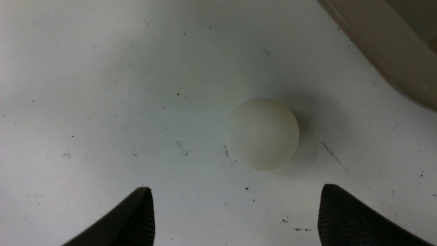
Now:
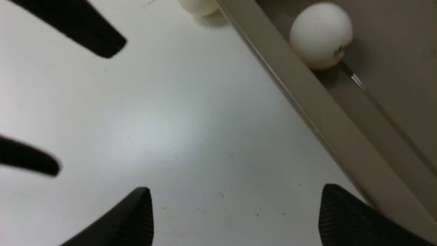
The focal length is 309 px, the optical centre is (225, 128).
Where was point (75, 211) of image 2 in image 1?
[29, 75]
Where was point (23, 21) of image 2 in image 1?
out of view
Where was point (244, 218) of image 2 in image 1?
[187, 44]
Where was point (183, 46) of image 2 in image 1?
out of view
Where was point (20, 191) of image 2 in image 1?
out of view
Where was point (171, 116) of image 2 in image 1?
out of view
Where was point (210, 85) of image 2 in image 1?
out of view
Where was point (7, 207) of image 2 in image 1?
out of view
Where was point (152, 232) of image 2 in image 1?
on the gripper
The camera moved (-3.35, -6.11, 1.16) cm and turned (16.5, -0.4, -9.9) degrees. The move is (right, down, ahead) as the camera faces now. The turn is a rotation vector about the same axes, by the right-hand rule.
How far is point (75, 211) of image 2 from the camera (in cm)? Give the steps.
Same point in image 1: (29, 75)
Lens distortion: small
Corrected for the turn = (29, 75) rotated by (-16.5, 0.4, 9.9) degrees = (40, 132)
Disparity in y = 132 − 211 = -79 px
Pixels from centre = 132 − 128 = 4 px
Depth = (focal length × move down − pixels from centre × move ahead) / disparity = (309 × (-6.11) − 4 × 1.16) / (-79) = (-1887.99 − 4.64) / (-79) = -1892.63 / (-79) = 24.0 cm
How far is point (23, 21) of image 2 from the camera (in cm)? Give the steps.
Same point in image 1: out of view, so can't triangulate
Depth ≈ 34.4 cm
